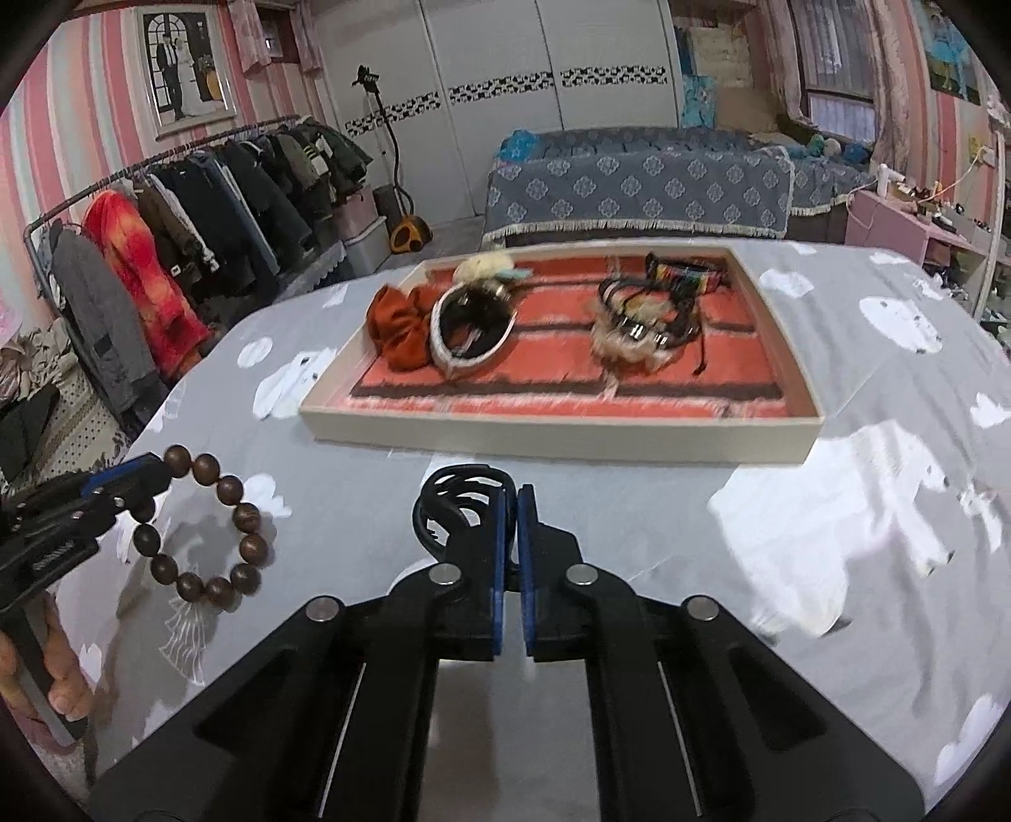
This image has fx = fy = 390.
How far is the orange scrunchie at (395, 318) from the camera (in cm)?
32.2
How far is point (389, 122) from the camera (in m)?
2.664
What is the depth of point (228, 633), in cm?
15.9
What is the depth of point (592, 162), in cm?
121.7
